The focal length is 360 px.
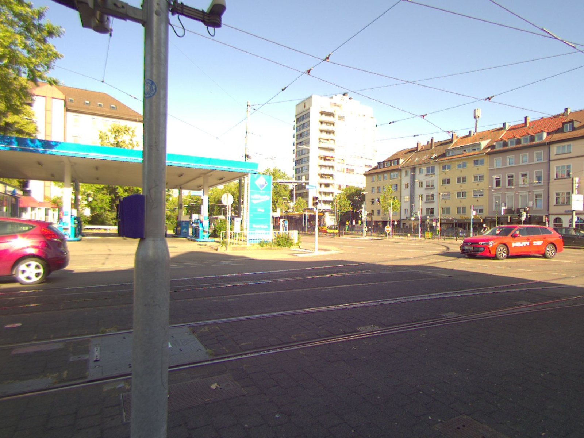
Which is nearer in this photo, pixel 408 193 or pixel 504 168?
pixel 504 168

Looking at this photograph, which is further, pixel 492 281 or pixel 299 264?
pixel 299 264

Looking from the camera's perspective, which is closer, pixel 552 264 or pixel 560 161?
pixel 552 264

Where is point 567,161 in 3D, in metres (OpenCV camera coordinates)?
(40.19, -8.11, 50.71)

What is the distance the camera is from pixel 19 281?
8.06 meters

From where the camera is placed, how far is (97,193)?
4297cm

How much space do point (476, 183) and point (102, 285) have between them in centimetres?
6779

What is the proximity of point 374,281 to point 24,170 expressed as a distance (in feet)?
98.1

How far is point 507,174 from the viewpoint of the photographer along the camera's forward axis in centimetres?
5902

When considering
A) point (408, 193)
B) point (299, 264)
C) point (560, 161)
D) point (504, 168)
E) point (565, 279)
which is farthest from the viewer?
point (408, 193)

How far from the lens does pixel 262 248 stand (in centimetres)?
1838

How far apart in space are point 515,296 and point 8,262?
410 inches

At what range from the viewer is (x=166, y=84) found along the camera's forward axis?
1700 millimetres

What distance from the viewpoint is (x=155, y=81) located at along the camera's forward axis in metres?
1.63

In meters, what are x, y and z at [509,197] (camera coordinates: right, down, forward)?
(36.36, -3.41, 58.35)

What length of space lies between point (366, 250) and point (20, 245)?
1481 cm

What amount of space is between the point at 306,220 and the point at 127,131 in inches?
1133

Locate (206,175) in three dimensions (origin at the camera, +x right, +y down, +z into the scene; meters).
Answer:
(-6.62, -3.24, 28.37)

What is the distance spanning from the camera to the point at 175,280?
27.1 ft

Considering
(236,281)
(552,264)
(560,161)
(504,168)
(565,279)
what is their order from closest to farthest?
(236,281)
(565,279)
(552,264)
(560,161)
(504,168)

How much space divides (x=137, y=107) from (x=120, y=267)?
1063 centimetres

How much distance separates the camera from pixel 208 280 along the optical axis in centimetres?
827

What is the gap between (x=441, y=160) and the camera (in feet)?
232
